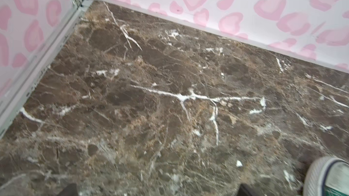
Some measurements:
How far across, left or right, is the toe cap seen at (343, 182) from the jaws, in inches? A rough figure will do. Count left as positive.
-11
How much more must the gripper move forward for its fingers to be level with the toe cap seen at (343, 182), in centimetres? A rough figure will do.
10
